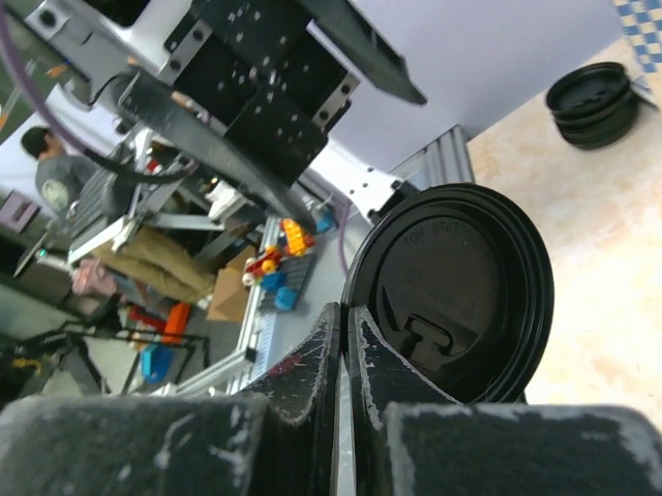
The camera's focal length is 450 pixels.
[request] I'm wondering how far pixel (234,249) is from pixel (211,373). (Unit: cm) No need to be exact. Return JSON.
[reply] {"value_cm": 223}
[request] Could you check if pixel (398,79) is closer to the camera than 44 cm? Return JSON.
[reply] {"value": true}
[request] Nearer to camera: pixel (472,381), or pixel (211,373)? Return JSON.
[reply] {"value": "pixel (472,381)"}
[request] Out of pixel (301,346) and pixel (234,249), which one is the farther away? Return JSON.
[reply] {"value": "pixel (234,249)"}
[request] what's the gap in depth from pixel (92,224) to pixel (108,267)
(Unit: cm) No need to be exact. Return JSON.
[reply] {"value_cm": 225}
